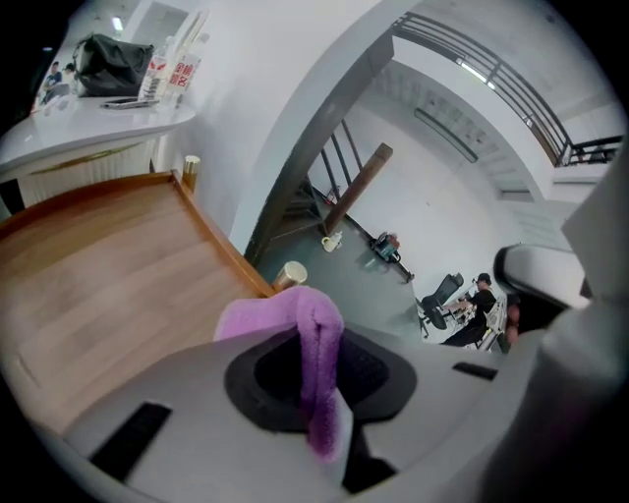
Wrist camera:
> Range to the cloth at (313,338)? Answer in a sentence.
The image puts the cloth at (313,338) at a depth of 9.0 centimetres.
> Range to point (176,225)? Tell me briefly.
The image puts point (176,225) at a depth of 13.6 centimetres.
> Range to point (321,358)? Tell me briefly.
The image puts point (321,358) at a depth of 9.0 centimetres.
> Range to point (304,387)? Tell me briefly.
The image puts point (304,387) at a depth of 9.1 centimetres.
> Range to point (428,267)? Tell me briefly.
The image puts point (428,267) at a depth of 242.1 centimetres.
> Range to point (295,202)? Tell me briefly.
The image puts point (295,202) at a depth of 134.6 centimetres.
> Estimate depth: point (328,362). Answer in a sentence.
From where the picture was taken, point (328,362) is about 9.0 centimetres away.
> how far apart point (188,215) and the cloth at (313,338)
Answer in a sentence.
The distance from point (188,215) to the cloth at (313,338) is 20.2 centimetres.
